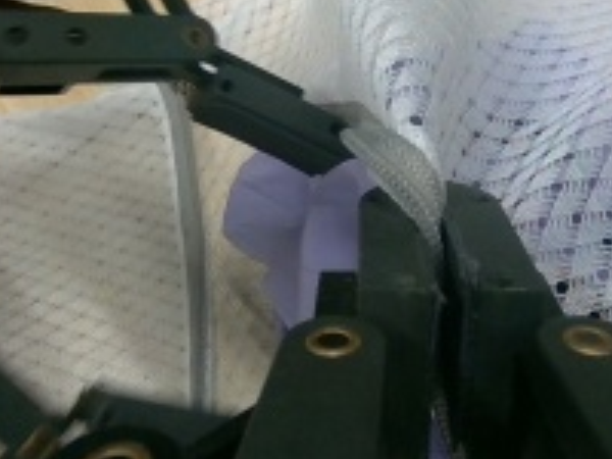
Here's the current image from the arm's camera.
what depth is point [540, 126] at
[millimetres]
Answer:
191
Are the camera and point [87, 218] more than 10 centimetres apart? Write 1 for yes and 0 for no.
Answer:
1
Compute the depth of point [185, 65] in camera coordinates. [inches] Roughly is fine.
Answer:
6
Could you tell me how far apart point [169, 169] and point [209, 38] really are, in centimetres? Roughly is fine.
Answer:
10
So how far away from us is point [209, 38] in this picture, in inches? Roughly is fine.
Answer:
6
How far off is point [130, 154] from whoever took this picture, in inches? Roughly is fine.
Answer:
10
